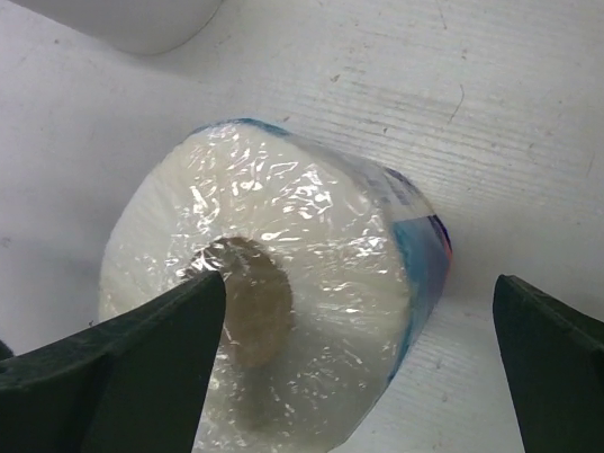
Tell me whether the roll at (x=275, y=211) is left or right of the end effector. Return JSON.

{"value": "left"}

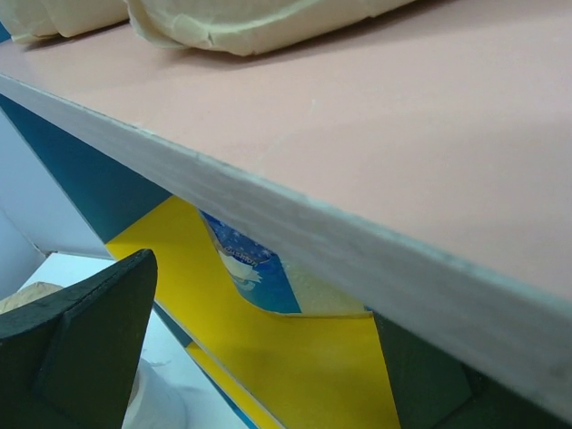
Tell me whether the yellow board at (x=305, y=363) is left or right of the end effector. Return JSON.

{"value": "right"}

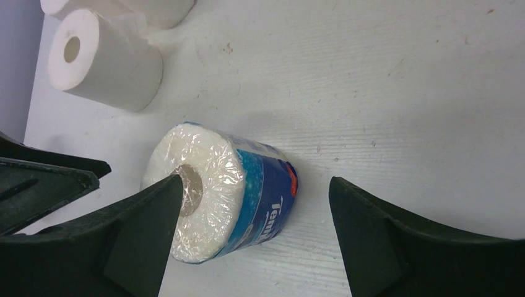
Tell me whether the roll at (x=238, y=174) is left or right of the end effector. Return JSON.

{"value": "left"}

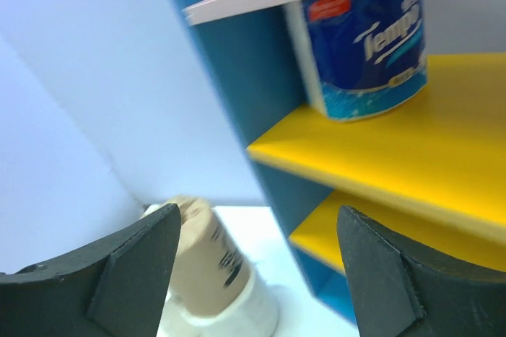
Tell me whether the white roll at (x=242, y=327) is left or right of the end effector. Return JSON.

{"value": "left"}

